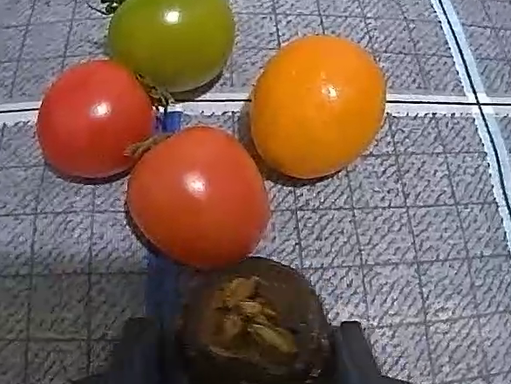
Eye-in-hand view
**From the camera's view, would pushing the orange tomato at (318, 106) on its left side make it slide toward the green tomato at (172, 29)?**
no

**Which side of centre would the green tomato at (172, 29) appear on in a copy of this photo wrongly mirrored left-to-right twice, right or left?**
left

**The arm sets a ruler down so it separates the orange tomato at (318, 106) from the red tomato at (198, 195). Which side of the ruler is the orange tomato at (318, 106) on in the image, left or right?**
right

